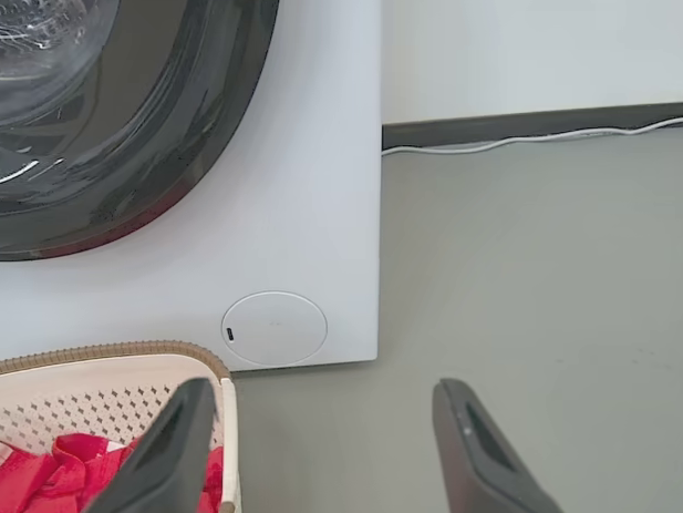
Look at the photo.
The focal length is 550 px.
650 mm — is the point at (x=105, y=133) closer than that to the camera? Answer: yes
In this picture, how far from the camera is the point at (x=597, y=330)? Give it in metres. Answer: 0.640 m
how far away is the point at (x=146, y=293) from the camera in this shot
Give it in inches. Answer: 20.7 in
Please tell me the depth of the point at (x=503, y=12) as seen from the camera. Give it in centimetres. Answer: 91.8 cm
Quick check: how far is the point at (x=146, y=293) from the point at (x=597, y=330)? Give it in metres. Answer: 0.501 m
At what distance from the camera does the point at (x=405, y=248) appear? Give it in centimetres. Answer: 81.7 cm
